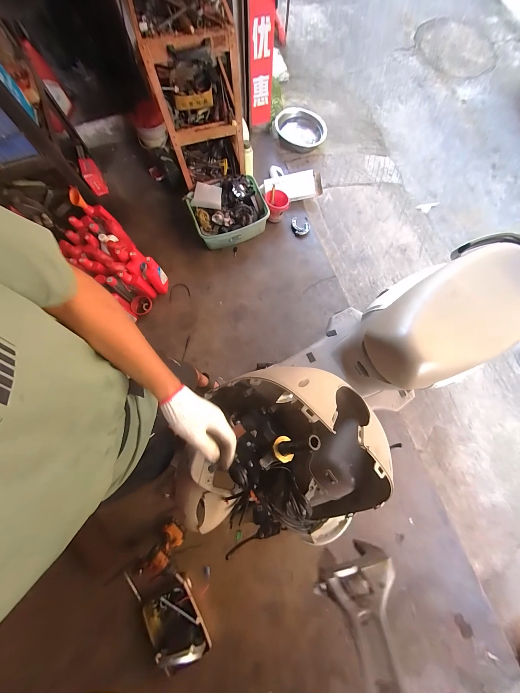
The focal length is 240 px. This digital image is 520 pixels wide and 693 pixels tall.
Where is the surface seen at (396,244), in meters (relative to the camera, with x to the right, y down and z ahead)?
(0.950, -0.709, 1.699)

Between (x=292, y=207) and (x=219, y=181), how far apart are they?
484 millimetres

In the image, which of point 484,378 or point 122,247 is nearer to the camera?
point 122,247

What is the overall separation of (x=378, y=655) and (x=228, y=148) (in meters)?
1.955

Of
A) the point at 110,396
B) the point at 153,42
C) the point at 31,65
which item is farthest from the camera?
the point at 31,65

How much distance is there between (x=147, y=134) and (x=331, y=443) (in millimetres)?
2004

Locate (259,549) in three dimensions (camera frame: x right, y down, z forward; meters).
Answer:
(-0.001, 1.096, 1.318)

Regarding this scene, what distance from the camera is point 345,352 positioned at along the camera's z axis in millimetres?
970

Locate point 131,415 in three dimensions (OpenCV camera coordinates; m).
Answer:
(-0.259, 0.141, 0.494)

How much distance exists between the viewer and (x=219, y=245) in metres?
1.511

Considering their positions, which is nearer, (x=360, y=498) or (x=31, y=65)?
(x=360, y=498)

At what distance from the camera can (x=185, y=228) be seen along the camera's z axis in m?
1.590

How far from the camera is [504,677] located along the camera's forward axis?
120.7 cm

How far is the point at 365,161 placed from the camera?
190.3 centimetres

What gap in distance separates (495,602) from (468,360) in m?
1.546

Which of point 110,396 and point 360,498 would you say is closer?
point 110,396

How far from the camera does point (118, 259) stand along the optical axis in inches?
53.71

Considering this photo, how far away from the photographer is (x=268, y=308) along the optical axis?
1.499 meters

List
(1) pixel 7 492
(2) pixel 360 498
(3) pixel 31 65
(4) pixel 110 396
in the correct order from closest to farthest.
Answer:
(1) pixel 7 492
(4) pixel 110 396
(2) pixel 360 498
(3) pixel 31 65

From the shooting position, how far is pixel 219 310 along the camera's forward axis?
152.2 centimetres

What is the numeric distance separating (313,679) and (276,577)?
374mm

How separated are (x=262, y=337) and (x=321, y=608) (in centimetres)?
155.0

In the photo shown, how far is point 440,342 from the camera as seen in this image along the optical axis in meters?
0.682
